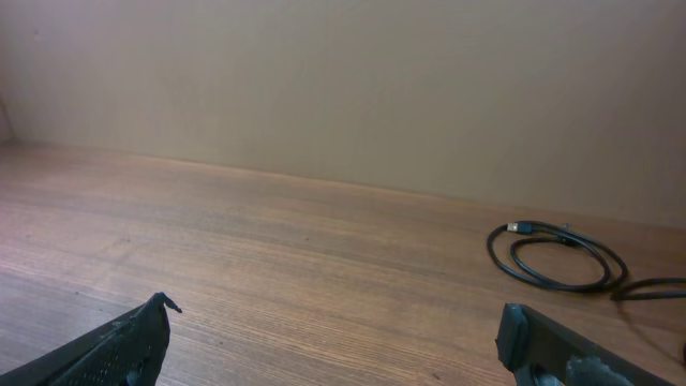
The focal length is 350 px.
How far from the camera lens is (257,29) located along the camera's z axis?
0.597 metres

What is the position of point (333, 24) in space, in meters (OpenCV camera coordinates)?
(-0.009, -0.272, 0.560)

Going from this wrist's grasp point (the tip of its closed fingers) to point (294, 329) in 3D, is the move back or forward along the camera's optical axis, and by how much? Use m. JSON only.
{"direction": "forward", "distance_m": 0.240}

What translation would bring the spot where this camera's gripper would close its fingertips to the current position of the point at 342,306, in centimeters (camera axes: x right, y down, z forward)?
(0.3, 8.5, 27.0)

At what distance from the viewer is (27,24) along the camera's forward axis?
72.5 cm

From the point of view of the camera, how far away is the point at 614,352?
31.8 cm

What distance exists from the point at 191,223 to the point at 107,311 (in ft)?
0.584

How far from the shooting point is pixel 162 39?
0.654m

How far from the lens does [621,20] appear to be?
1.498ft

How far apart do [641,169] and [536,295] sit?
30.8cm

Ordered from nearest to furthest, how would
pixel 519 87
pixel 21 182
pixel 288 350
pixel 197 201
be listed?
pixel 288 350 < pixel 519 87 < pixel 197 201 < pixel 21 182

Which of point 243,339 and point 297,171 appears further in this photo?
point 297,171

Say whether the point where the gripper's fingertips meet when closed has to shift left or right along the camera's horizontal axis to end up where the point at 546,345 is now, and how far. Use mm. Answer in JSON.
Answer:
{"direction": "right", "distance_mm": 46}

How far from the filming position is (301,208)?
0.560m

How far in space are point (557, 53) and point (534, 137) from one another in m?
0.124

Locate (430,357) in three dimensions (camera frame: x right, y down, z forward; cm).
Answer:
(8.1, 14.8, 30.9)

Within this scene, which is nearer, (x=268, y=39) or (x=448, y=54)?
(x=448, y=54)

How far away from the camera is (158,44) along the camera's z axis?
661 mm

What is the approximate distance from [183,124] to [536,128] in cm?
65.5

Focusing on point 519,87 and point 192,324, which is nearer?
point 192,324

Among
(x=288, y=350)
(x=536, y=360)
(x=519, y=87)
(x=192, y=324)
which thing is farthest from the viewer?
(x=519, y=87)

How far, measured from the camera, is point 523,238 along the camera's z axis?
0.485 meters

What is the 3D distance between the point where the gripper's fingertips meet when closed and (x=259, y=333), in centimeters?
26.5

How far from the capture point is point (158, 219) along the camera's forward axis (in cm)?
52.1

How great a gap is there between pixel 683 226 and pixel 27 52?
1287 millimetres

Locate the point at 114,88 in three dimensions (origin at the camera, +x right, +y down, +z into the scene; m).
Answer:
(-0.477, -0.220, 0.729)

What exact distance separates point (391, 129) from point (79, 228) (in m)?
0.500
